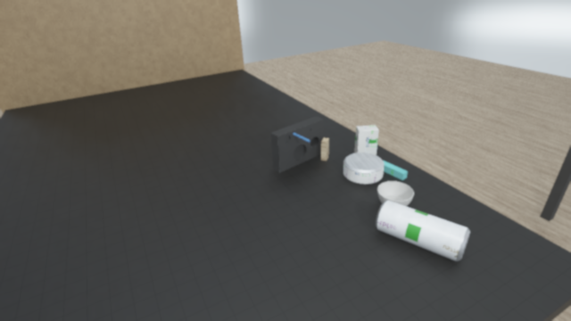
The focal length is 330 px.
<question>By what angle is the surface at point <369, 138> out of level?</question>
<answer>About 90 degrees.</answer>
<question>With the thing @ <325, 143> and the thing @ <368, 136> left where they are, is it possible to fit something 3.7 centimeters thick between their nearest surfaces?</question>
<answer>Yes.</answer>
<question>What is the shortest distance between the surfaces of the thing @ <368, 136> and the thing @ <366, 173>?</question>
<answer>About 2.4 centimeters.</answer>
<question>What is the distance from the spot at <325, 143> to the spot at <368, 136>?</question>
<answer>About 9.9 centimeters.</answer>
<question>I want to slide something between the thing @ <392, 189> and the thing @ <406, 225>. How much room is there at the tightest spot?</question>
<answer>About 1.9 centimeters.</answer>
